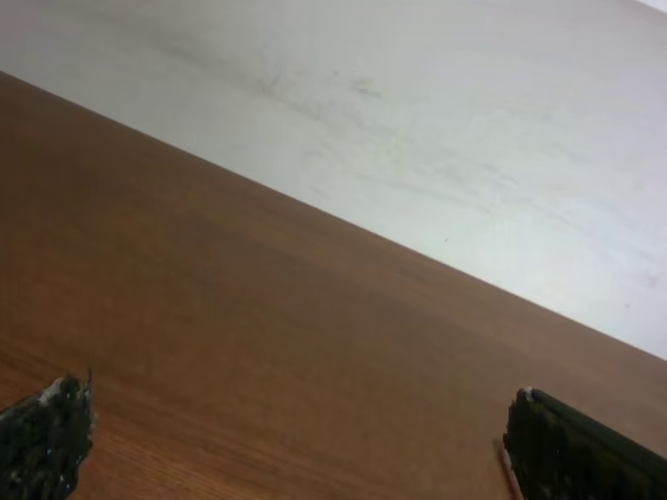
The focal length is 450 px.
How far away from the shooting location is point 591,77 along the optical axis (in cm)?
53.1

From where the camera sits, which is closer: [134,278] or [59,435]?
[59,435]

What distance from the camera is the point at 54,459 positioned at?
8.0 cm

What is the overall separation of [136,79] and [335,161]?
0.29 meters

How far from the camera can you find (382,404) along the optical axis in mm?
364

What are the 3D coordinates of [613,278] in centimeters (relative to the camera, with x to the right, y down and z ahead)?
(37.8, 3.9, 62.8)

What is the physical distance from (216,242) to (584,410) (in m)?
0.42

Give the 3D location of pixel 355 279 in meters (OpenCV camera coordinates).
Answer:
(0.024, 0.034, 0.514)

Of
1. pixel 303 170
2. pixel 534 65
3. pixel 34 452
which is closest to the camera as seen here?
pixel 34 452

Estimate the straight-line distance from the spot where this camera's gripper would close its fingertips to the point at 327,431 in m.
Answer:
0.24

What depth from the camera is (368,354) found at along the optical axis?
41.0cm

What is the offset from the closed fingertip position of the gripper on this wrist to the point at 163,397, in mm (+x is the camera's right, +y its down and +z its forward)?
(-105, 63, 192)

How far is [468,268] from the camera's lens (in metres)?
0.65

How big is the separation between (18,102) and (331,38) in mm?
411

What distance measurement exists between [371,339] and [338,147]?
280mm

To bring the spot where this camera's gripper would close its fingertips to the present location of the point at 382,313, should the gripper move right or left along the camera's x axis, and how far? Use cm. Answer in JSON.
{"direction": "right", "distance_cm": 5.7}

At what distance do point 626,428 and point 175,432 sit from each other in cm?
45.3

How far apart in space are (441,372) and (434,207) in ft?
0.84

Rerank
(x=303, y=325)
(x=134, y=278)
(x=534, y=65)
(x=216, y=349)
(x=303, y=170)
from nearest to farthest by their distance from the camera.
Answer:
(x=216, y=349), (x=134, y=278), (x=303, y=325), (x=534, y=65), (x=303, y=170)

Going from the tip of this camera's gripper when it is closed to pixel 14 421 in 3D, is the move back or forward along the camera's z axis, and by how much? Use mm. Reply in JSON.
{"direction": "back", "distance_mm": 24}

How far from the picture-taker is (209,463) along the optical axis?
0.863 feet

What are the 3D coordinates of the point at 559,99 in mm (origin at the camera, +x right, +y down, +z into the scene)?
(266, -178, 545)

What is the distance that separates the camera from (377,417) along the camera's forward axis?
1.147 ft

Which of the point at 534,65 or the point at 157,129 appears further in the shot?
the point at 157,129

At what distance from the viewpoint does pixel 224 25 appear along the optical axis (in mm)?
558

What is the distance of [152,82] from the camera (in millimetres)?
600

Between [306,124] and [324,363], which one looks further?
[306,124]
